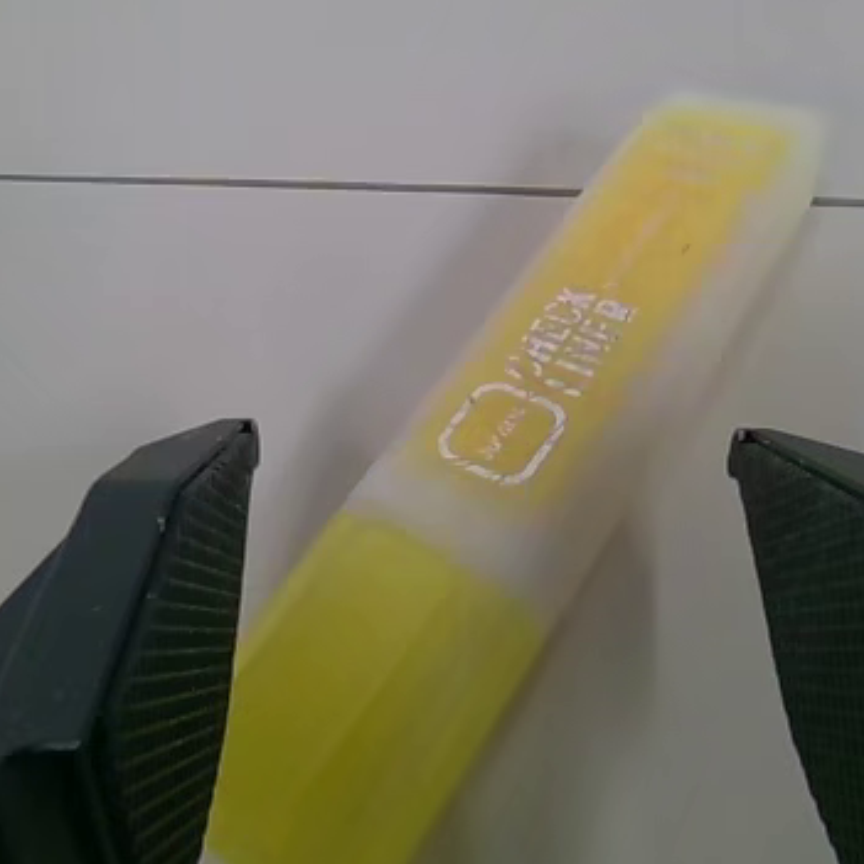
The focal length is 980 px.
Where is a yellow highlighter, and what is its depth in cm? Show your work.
Pixel: (532, 528)
Edges: (406, 426), (602, 548)
Size in the image = sqrt((602 - 406)^2 + (548 - 426)^2) = 231 px
Physical size: about 2.7 cm
Distance = focal length * physical size / size in the image = 980 * 2.7 / 231 = 11.5 cm
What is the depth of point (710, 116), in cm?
14.5
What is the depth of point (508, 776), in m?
0.107
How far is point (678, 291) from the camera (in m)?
0.125
